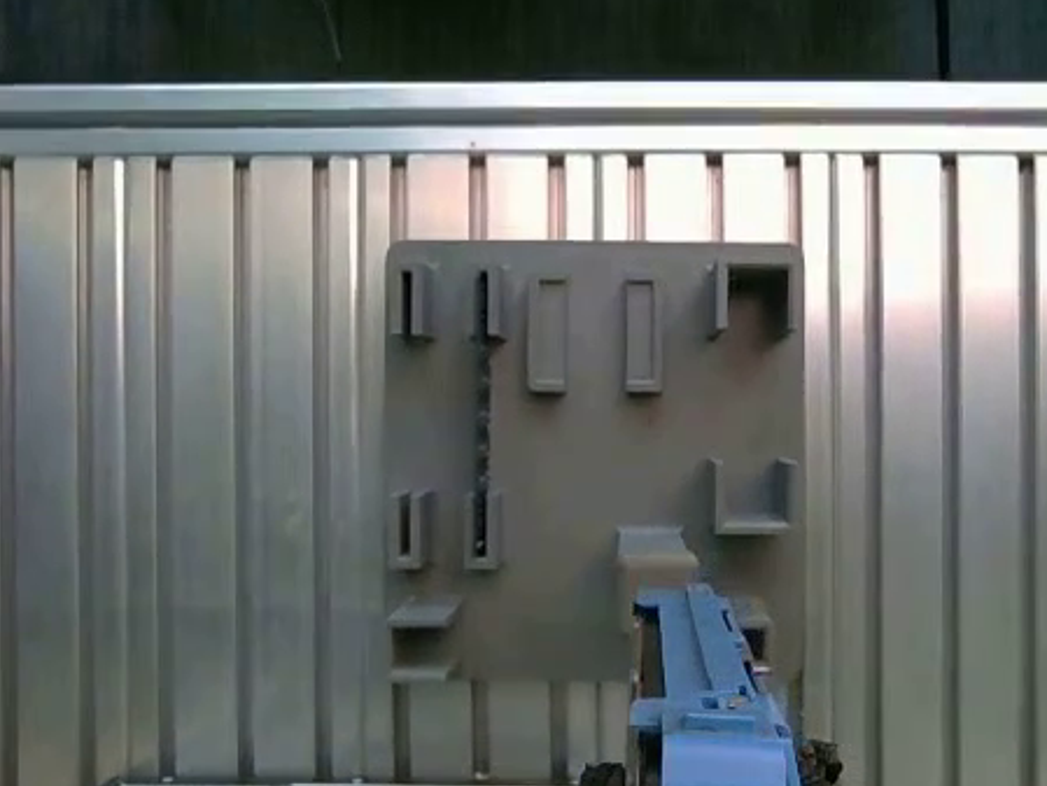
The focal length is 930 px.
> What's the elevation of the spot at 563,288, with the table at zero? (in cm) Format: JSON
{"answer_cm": 1.6}
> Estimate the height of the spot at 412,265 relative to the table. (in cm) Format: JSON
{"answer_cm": 2.8}
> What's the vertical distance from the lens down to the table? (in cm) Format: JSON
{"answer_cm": 46.3}
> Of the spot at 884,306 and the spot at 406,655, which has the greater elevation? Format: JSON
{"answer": "spot at 406,655"}
